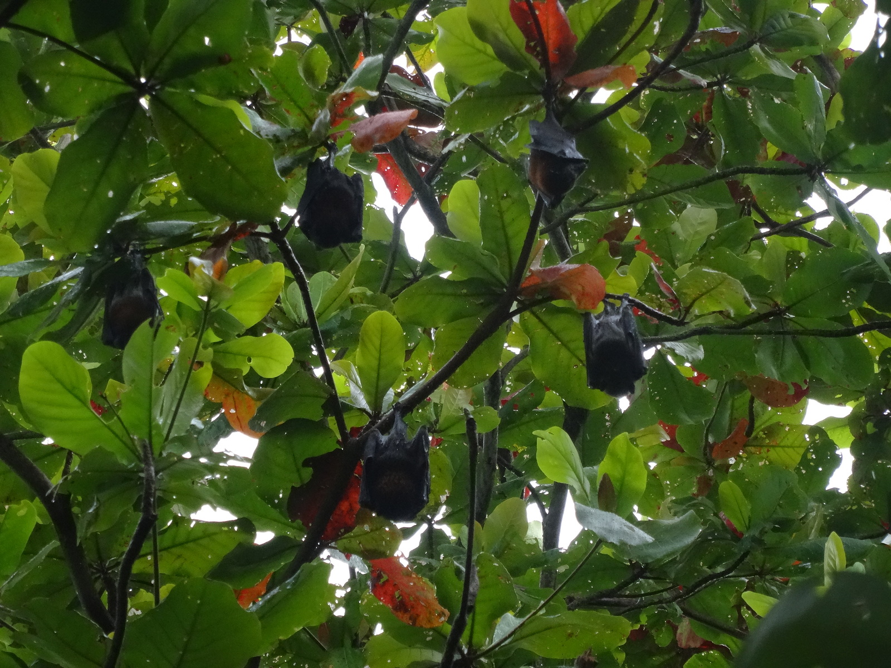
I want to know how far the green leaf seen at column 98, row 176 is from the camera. 75.1 inches
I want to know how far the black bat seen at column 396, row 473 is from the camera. 81.6 inches
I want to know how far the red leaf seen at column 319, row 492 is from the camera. 87.6 inches
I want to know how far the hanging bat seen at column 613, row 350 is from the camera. 86.6 inches
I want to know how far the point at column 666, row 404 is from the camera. 118.7 inches
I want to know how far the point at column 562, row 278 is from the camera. 82.8 inches
